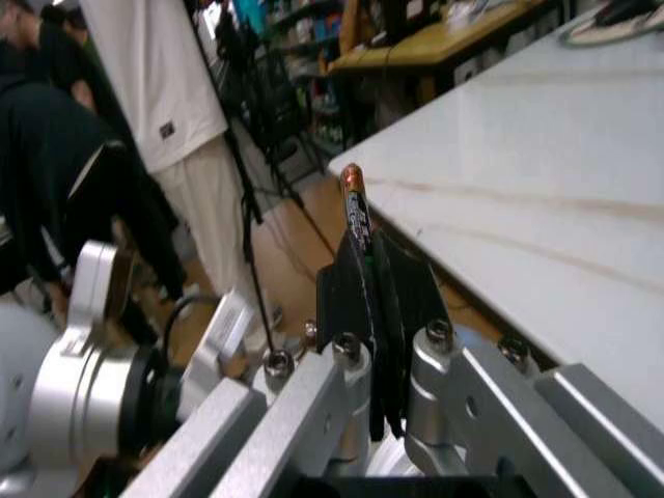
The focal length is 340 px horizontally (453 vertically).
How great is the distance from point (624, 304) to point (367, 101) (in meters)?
2.012

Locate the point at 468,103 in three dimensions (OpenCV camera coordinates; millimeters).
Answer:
(282, -227, 678)

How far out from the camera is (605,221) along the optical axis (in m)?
0.323

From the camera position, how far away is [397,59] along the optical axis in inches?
56.36

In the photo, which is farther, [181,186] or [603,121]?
[181,186]

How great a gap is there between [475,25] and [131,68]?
127.4cm

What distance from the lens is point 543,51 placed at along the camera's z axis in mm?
736

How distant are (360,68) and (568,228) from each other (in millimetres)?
1538

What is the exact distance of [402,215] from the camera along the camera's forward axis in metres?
0.463

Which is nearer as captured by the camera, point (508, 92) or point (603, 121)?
point (603, 121)

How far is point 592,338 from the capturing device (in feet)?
0.809

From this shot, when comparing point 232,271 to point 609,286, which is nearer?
point 609,286

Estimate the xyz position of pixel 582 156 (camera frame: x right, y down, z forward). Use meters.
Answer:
(0.313, -0.089, 0.411)

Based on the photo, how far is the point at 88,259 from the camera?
271 millimetres

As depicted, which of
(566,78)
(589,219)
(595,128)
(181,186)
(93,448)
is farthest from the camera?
(181,186)

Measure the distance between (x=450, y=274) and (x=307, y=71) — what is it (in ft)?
9.573

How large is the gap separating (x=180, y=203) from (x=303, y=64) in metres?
2.262

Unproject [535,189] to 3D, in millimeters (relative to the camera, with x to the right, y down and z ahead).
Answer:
(247, -56, 398)

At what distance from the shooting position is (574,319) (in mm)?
263

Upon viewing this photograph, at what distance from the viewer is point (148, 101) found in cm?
112.0

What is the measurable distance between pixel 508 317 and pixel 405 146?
0.395 meters

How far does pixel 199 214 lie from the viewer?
3.961ft

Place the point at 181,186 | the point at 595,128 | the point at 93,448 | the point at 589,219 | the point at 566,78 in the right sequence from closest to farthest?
the point at 93,448, the point at 589,219, the point at 595,128, the point at 566,78, the point at 181,186
